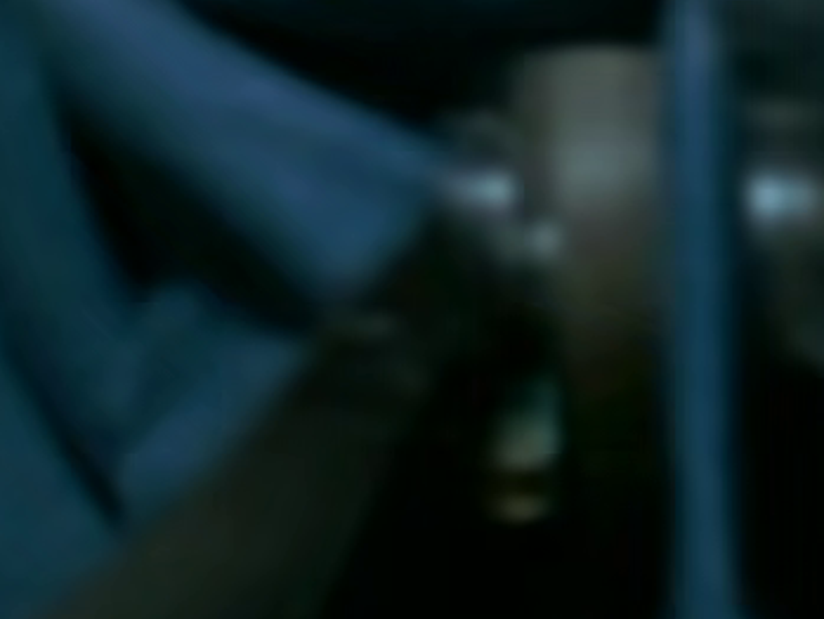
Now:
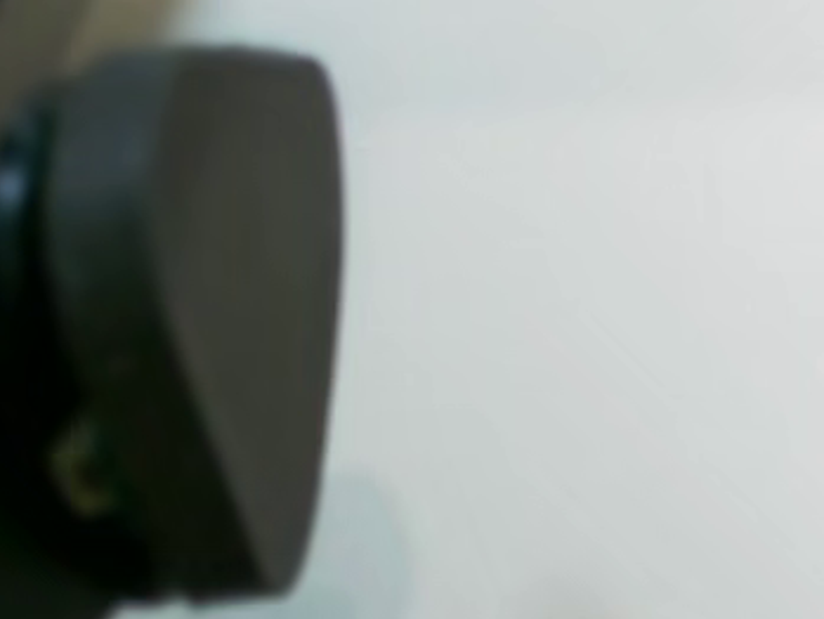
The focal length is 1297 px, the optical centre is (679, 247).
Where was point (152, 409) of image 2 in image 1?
on the gripper
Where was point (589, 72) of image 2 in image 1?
out of view
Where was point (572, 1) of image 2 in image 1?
out of view
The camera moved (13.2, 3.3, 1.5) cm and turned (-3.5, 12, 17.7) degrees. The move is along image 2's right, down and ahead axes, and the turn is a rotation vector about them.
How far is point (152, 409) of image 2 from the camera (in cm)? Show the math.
Same point in image 1: it moves with the camera, so can't triangulate
Estimated depth ≈ 7.5 cm
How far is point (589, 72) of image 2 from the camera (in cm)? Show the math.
Same point in image 1: out of view, so can't triangulate
Estimated depth ≈ 19.8 cm
